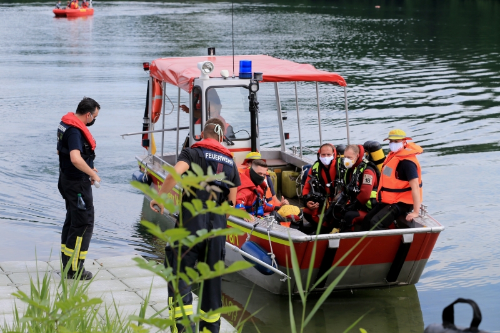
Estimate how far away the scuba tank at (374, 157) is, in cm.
1396.9
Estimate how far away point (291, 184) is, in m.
17.53
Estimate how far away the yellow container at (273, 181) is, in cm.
1734.4
